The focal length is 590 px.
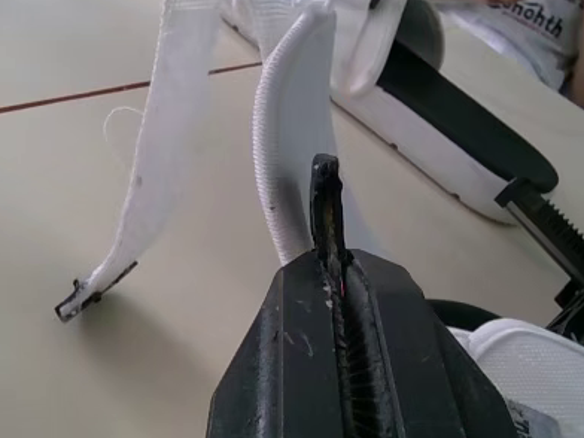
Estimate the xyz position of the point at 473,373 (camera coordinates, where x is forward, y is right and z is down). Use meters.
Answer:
(0.068, 0.021, 0.018)

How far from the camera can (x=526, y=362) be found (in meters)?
0.14

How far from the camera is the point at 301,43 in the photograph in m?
0.10

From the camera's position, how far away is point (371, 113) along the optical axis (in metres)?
0.34

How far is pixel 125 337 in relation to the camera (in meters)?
0.17

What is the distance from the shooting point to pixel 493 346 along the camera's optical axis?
135mm

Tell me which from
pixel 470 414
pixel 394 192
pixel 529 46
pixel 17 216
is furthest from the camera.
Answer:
pixel 529 46

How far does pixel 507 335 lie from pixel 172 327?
9.6 cm

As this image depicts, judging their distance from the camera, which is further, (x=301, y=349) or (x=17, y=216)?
(x=17, y=216)

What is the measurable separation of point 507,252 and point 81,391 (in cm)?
23.7

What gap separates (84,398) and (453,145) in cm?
23.7

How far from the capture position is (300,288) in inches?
3.09

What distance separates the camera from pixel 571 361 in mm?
142

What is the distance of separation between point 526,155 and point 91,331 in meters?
0.27

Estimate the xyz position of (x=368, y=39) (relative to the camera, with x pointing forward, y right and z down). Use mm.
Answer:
(327, 42, -100)

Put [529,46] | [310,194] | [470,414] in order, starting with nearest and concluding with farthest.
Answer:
[470,414]
[310,194]
[529,46]

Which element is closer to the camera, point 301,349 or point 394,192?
point 301,349

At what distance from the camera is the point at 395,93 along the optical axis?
33.0 centimetres

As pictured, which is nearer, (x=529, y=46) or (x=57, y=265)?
(x=57, y=265)

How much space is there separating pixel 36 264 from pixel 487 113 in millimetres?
292

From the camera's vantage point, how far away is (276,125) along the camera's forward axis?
10.0 cm

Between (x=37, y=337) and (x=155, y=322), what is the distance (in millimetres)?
34

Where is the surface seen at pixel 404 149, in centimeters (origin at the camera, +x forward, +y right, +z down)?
(33.4, 6.3, -3.9)
